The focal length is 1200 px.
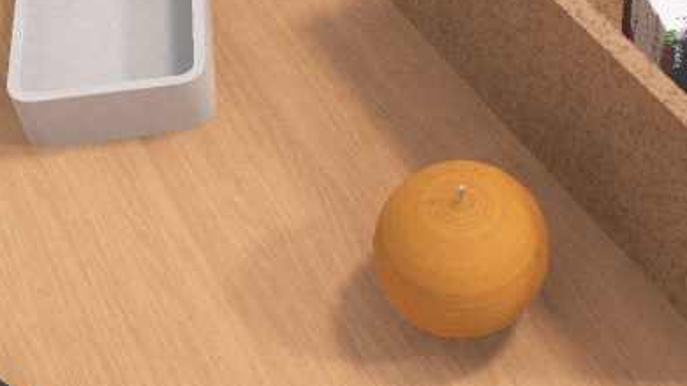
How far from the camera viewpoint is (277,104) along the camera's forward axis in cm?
65.7

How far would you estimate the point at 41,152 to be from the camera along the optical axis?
0.65 metres

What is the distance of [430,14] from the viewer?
0.65 m

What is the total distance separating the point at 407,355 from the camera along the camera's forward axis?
56.2 cm

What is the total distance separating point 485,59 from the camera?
2.030 feet

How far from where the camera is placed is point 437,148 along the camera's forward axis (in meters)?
0.63

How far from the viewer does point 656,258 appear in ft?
1.83
